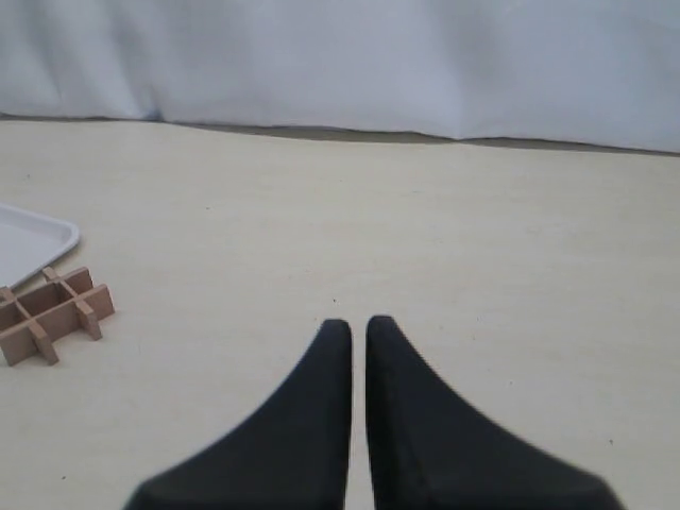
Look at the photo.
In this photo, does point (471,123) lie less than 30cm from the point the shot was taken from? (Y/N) N
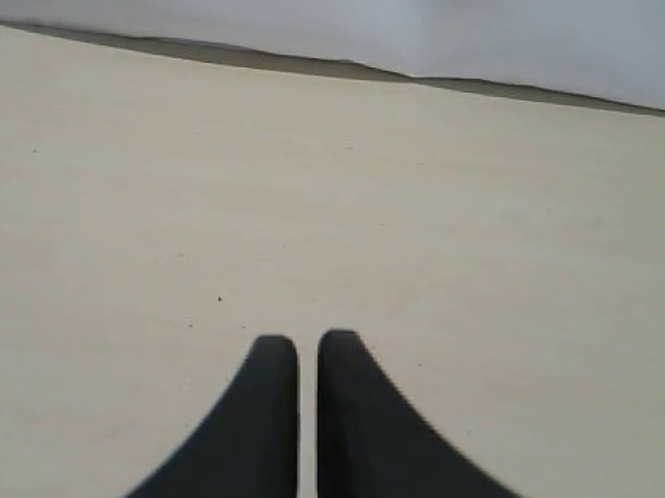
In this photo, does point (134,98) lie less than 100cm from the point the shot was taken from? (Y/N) Y
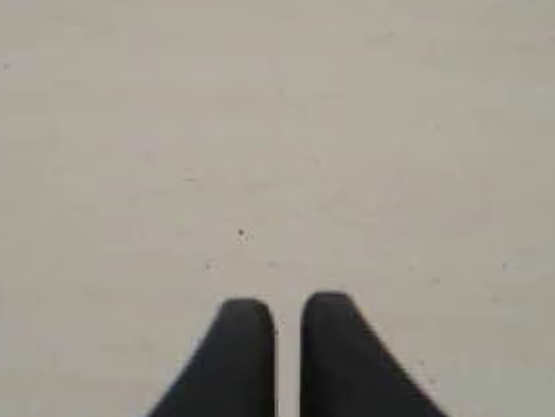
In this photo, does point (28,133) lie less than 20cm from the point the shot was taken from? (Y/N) N
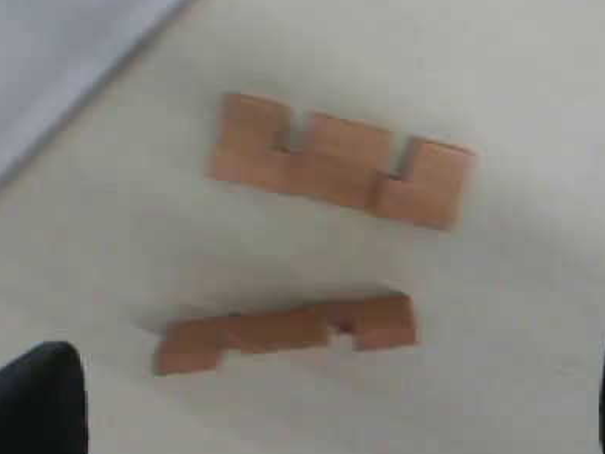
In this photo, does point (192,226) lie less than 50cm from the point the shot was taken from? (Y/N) Y
